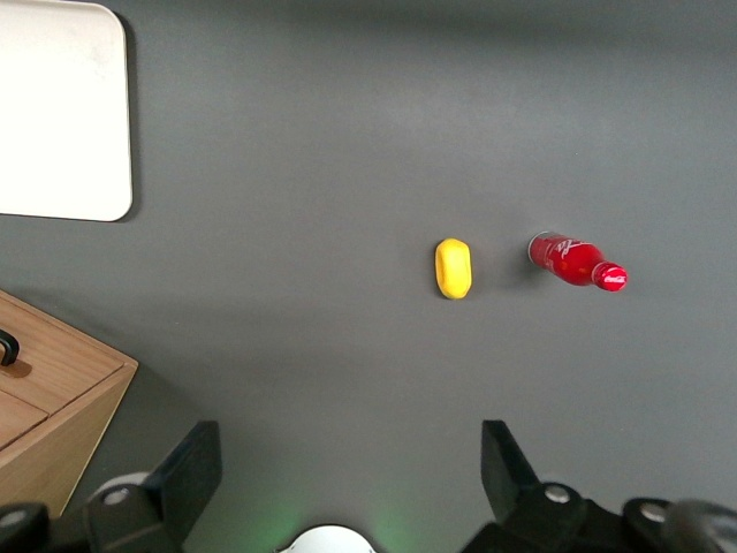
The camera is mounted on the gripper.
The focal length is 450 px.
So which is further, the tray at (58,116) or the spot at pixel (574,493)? I'd go with the tray at (58,116).
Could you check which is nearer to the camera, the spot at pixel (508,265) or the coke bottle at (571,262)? The coke bottle at (571,262) is in front.
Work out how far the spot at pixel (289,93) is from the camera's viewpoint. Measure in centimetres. Close to 56.8 cm.
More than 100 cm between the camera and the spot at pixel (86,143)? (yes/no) no
